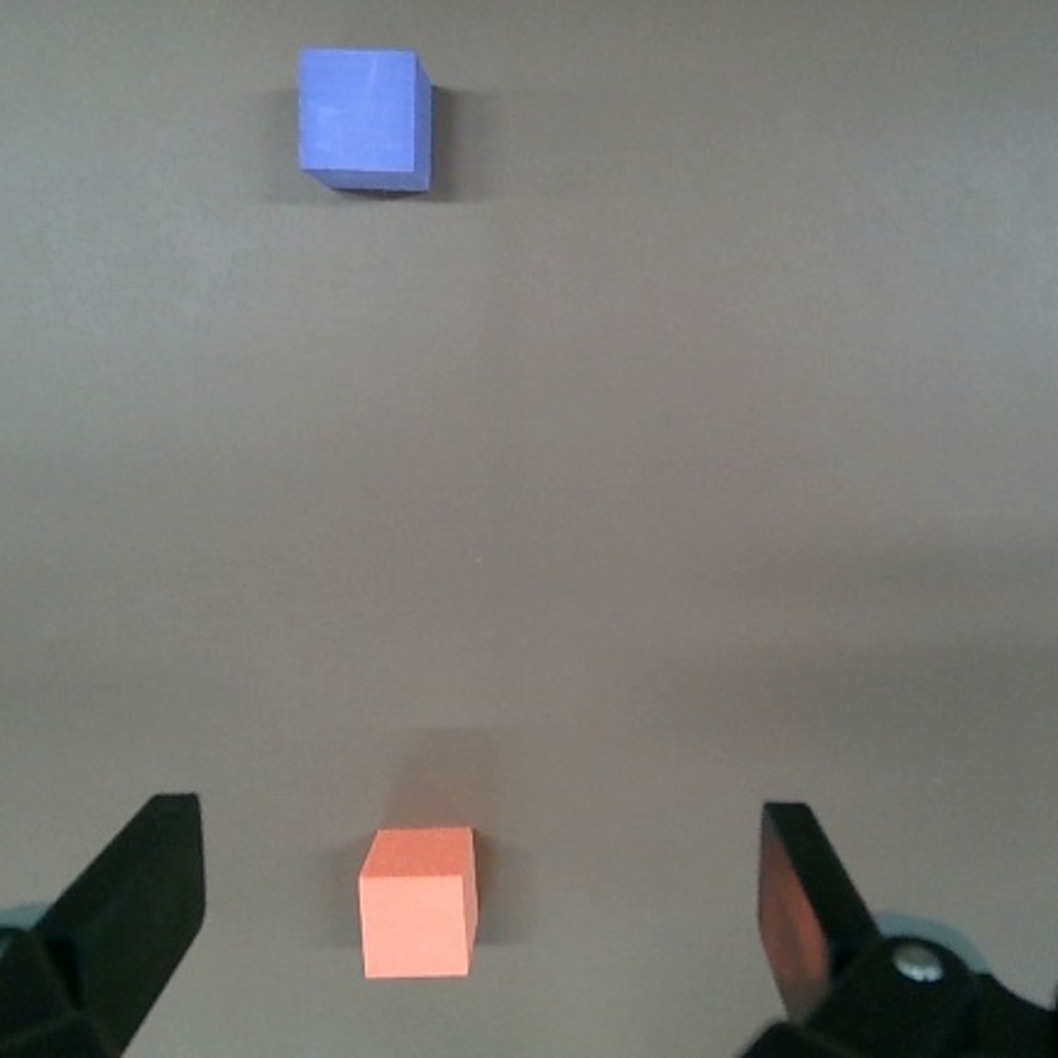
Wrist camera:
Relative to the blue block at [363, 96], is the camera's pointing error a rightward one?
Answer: yes
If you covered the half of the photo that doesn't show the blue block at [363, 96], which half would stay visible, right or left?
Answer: left
